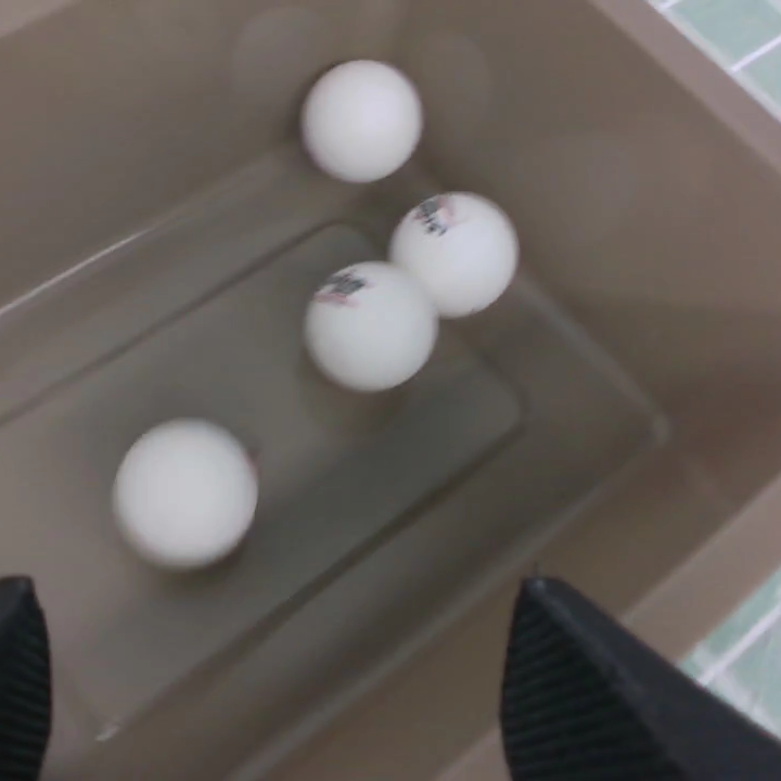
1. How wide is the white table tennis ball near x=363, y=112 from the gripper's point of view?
about 4.0 cm
